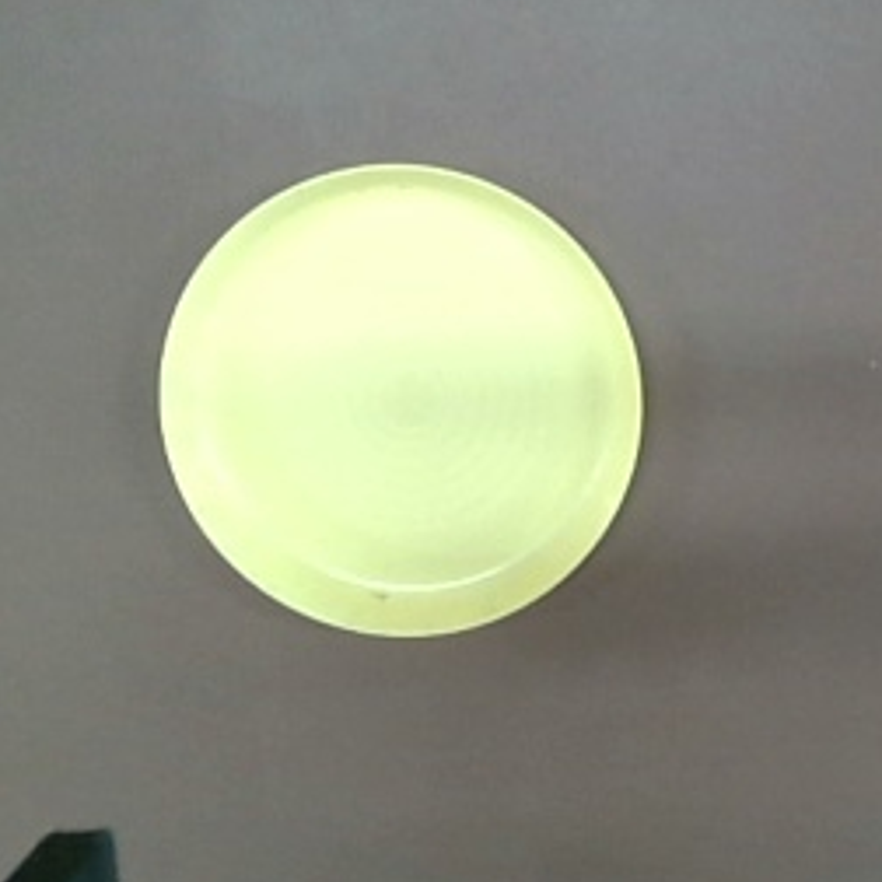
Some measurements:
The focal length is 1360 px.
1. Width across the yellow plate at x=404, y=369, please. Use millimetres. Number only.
185
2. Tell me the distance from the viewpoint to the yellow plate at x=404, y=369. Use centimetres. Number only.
53.3
